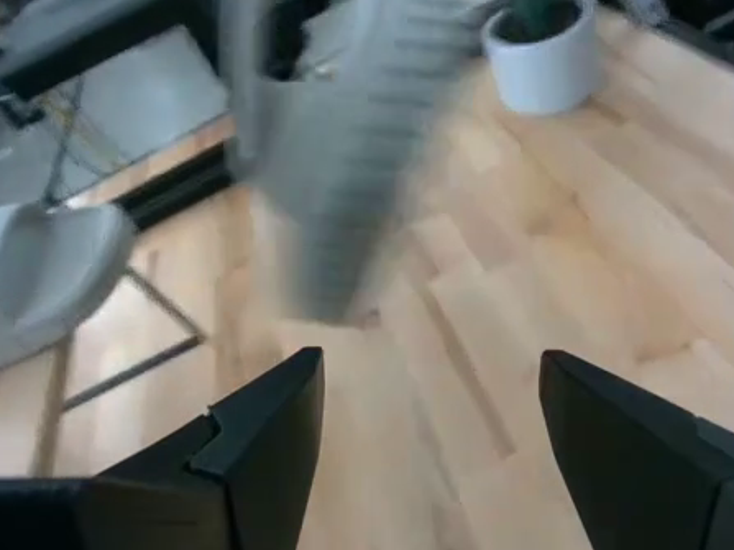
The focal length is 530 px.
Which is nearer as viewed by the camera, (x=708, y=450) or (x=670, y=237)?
(x=708, y=450)

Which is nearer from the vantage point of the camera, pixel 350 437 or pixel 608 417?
pixel 608 417

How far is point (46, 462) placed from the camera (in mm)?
255

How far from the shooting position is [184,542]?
0.048 metres

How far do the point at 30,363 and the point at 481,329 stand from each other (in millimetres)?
280

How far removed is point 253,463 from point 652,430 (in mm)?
51

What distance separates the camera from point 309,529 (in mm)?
336

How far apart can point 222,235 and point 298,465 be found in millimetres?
507

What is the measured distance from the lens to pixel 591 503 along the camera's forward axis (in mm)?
84

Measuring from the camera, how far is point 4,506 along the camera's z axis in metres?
0.035

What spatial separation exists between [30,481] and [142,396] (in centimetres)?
46.8

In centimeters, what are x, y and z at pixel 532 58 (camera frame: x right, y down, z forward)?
(14.7, -19.2, 46.6)

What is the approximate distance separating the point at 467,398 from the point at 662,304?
0.142m

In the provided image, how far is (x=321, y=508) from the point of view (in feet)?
1.119

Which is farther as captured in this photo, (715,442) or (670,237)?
(670,237)

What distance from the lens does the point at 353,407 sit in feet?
1.242

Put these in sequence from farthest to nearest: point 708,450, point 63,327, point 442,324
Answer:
point 442,324
point 63,327
point 708,450

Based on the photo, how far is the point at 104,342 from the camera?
52.7cm

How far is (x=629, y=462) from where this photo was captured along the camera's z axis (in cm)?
7.3

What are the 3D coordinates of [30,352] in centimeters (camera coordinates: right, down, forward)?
(-18.3, 4.2, 29.4)

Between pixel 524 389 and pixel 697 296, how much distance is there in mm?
127

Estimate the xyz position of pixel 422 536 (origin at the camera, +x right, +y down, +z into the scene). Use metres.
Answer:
(0.033, 0.152, 0.307)

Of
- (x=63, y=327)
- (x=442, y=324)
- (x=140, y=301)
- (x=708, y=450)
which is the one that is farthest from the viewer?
(x=140, y=301)
